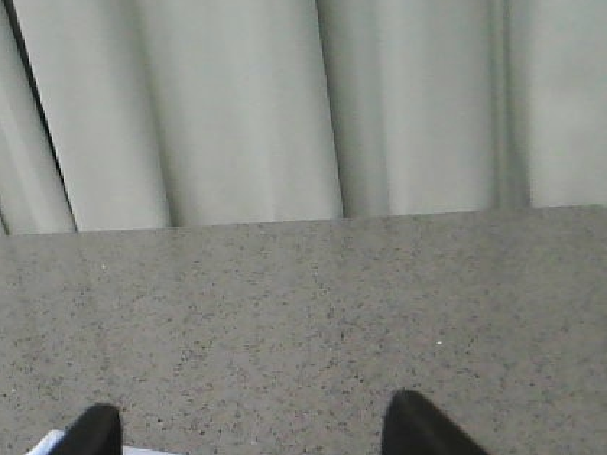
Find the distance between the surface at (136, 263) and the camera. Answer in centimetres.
62.0 centimetres
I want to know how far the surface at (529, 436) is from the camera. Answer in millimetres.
401 millimetres
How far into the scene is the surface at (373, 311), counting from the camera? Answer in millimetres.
523 millimetres
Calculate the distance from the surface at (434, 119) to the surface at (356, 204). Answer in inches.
4.3 inches
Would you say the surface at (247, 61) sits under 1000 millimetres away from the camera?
Yes
